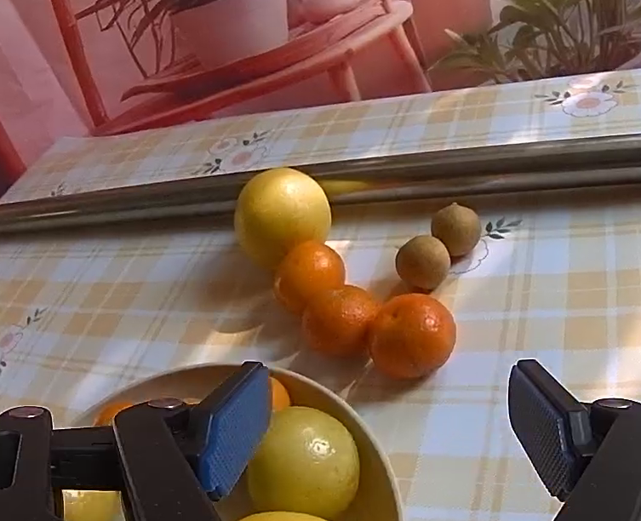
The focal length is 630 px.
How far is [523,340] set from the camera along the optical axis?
28.0 centimetres

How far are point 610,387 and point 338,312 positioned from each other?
0.128 m

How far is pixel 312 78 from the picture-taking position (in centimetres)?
77.6

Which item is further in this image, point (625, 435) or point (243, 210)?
point (243, 210)

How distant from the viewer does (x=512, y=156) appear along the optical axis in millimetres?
341

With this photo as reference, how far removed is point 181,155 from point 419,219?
0.265 metres

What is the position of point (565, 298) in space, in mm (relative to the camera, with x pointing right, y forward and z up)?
(116, 288, -19)

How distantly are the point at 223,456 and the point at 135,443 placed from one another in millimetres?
22

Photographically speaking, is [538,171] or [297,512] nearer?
[297,512]

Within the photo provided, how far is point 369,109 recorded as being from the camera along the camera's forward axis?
19.76 inches

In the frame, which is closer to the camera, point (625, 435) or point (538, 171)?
point (625, 435)

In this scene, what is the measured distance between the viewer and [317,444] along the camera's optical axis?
0.732ft

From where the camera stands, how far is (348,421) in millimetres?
249

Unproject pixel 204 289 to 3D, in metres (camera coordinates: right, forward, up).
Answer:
(-0.072, 0.392, -0.018)

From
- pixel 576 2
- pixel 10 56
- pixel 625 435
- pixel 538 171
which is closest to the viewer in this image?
pixel 625 435

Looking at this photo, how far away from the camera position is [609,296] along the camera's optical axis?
0.278m

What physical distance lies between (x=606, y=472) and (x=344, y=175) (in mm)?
324

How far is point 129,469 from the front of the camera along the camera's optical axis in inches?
3.11

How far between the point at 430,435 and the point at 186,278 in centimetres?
20.5

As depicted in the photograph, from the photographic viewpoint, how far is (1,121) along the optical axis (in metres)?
0.701

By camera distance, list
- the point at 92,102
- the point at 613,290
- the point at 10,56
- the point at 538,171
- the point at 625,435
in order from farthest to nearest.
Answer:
the point at 92,102 > the point at 10,56 > the point at 538,171 > the point at 613,290 > the point at 625,435

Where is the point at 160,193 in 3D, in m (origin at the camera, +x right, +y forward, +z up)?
(-0.116, 0.450, 0.047)

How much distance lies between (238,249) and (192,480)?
33.7cm
